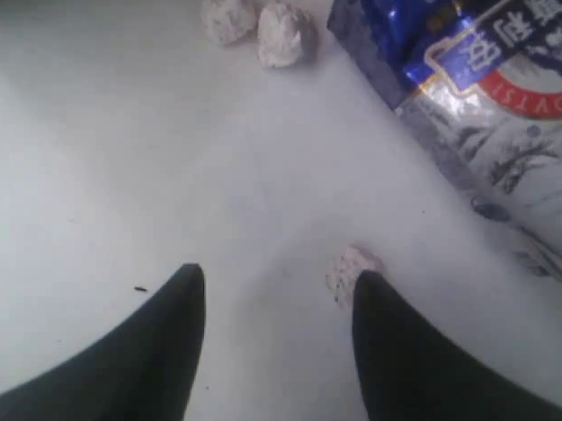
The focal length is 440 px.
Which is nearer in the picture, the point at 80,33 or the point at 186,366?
the point at 186,366

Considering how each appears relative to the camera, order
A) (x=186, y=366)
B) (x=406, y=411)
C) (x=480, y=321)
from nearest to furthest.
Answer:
1. (x=406, y=411)
2. (x=186, y=366)
3. (x=480, y=321)

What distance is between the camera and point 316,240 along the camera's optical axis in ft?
0.487

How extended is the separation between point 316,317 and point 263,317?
0.058 ft

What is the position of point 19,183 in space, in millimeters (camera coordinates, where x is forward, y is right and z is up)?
(156, -91, 9)

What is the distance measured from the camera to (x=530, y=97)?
0.100 meters

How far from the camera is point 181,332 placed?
0.098 meters

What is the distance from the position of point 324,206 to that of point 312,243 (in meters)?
0.013

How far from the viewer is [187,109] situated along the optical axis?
0.501 feet

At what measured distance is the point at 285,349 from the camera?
0.148 m

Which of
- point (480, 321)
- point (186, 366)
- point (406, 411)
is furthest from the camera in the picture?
point (480, 321)

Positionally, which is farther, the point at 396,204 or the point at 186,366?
the point at 396,204

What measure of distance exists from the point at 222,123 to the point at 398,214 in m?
0.067

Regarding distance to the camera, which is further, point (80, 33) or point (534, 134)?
point (80, 33)

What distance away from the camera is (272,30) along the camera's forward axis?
140mm

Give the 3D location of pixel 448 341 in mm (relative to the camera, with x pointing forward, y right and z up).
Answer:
(87, 32, -25)

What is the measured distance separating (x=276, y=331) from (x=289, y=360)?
1.0 cm

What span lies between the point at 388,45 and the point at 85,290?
12.3 cm

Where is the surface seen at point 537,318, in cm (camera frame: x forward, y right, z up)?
(14.2, 8.1, -3.4)

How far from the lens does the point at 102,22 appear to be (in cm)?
15.6

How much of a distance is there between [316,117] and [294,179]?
0.075ft

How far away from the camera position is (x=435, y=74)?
105 millimetres

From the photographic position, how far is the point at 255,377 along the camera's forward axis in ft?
0.486
